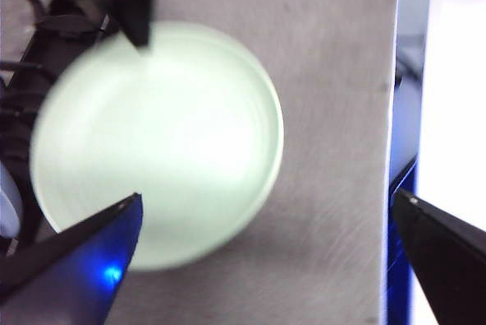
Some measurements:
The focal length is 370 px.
Relative to the gripper, how far over to the left or right is the green plate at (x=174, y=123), in cm?
=> left 7.9 centimeters
Camera distance of the green plate, in cm?
=> 31.2 centimeters
